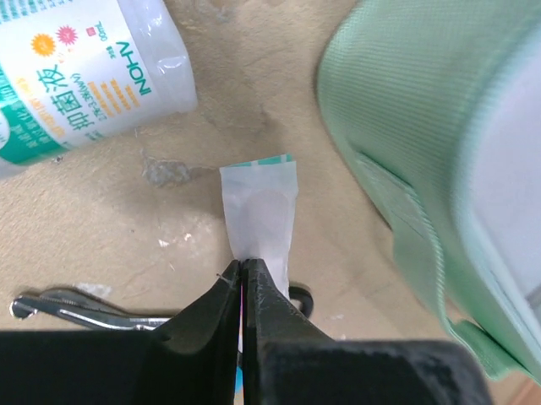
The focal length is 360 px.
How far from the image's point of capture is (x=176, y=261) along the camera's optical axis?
0.557 ft

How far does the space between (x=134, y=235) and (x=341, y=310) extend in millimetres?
128

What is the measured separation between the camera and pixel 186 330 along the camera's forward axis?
0.255 ft

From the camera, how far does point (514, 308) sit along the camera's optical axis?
0.121 metres

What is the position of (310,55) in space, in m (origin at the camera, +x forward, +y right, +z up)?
(0.146, 0.016, 0.059)

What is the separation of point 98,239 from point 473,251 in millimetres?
140

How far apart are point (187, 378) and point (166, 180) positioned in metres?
0.115

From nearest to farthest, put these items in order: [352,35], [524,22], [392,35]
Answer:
[524,22] < [392,35] < [352,35]

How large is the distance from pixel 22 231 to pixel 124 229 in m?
0.038

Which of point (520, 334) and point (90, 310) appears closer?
point (520, 334)

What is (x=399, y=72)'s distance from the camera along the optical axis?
0.332 ft

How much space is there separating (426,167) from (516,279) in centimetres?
20.3

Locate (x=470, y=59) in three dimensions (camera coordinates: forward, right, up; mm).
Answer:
(81, 45, 32)

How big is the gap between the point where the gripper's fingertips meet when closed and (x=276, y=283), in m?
0.030

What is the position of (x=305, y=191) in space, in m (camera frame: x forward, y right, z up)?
(0.174, 0.017, 0.005)

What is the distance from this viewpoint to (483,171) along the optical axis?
0.192 metres

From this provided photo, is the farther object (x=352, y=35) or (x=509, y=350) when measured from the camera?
(x=509, y=350)

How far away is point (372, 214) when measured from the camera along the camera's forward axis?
19.2cm

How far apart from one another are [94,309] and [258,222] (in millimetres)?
87

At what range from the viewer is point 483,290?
11.6 centimetres

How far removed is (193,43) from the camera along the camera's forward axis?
5.18 inches

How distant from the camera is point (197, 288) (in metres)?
0.180

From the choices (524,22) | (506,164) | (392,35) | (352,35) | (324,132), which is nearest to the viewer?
(524,22)

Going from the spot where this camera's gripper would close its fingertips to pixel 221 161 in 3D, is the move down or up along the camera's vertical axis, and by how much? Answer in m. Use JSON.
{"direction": "up", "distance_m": 0.044}

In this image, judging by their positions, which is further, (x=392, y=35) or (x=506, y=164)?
(x=506, y=164)

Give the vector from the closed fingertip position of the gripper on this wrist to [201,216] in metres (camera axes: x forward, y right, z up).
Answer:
(0.015, -0.022, 0.020)

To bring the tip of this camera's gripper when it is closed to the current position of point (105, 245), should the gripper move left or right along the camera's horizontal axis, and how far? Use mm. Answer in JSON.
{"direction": "left", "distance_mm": 63}
